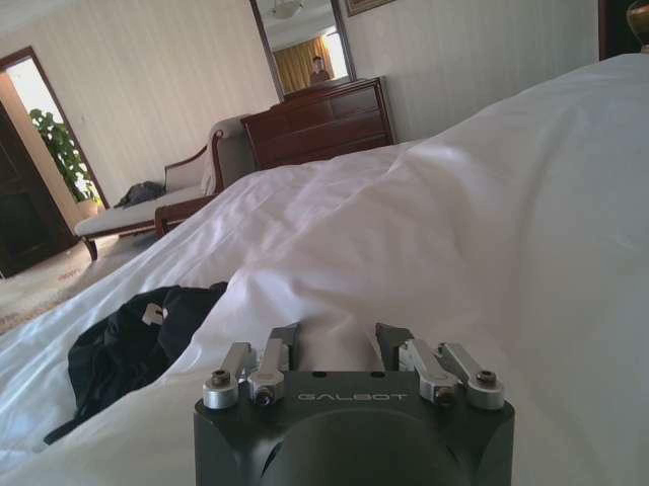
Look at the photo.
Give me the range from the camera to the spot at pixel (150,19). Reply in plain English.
Looks like 351.4 cm.
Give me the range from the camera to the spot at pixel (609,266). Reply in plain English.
Looks like 30.5 cm.
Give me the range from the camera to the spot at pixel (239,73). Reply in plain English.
Looks like 353.5 cm.
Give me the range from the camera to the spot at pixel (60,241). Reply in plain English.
Looks like 473.8 cm.
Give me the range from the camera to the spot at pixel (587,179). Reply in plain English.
Looks like 38.4 cm.
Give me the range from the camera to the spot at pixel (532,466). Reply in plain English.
Looks like 22.6 cm.
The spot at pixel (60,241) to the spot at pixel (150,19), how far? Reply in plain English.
Somewhere around 282.6 cm.
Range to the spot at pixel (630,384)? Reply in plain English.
24.3 cm or so.
